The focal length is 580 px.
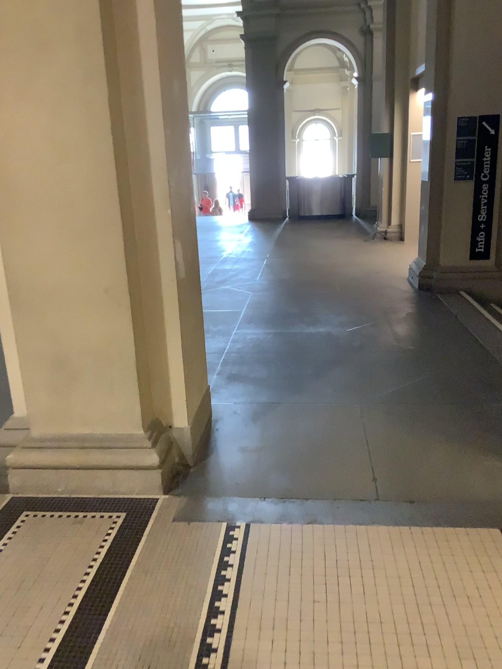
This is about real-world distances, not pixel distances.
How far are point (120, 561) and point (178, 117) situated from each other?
205 centimetres

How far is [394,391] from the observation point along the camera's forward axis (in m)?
3.83

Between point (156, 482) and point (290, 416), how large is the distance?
1075 millimetres

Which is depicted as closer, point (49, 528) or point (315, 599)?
point (315, 599)

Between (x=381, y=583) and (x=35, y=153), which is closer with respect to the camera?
(x=381, y=583)

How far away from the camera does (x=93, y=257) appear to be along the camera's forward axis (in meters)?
2.51

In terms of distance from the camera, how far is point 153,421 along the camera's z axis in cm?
286

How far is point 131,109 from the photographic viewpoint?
2.49 metres

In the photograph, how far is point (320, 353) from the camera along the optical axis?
460 cm

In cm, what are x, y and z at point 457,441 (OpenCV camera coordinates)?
(111, 57, 315)

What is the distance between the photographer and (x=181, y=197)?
9.62 feet

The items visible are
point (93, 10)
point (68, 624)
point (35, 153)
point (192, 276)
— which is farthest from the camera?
point (192, 276)

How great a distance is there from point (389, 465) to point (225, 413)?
1102 mm

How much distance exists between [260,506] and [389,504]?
0.57 meters

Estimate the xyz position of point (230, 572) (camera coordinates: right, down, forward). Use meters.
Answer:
(-0.08, 0.89, 2.21)

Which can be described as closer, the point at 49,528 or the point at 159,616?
the point at 159,616

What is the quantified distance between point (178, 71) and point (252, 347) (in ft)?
7.88

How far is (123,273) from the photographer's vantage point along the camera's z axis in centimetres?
263

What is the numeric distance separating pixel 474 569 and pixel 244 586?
33.4 inches

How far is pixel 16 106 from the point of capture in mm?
2355

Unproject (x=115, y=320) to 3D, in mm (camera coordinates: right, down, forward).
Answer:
(-607, -63, 2613)

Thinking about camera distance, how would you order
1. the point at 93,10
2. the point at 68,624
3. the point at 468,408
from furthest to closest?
the point at 468,408 > the point at 93,10 > the point at 68,624

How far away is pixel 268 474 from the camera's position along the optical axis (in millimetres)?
2907
